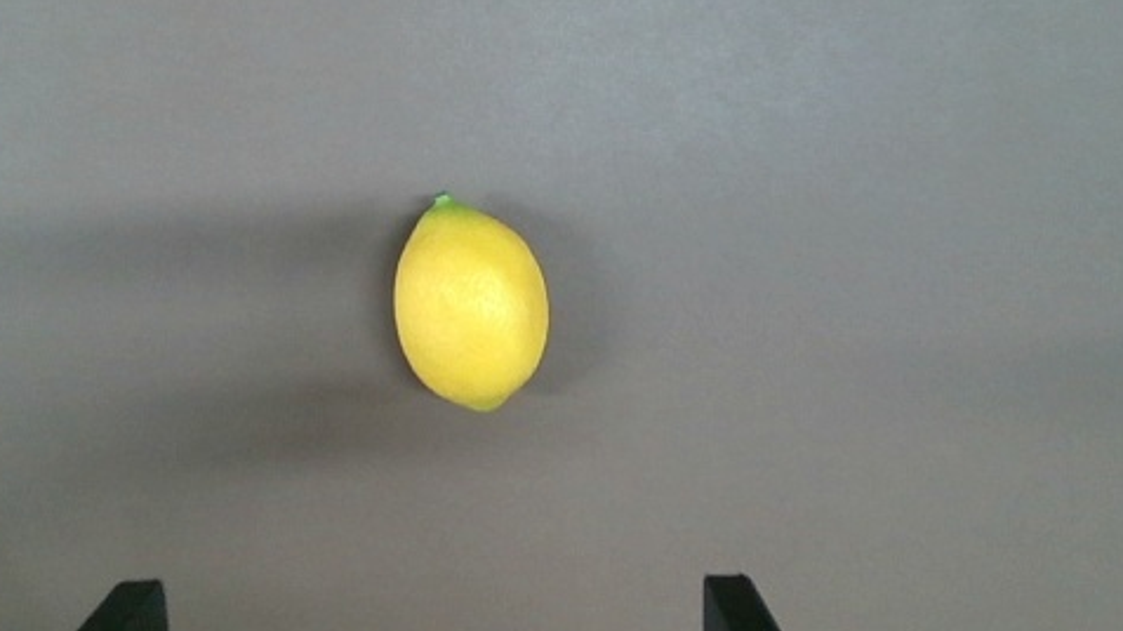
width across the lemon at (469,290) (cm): 6.7
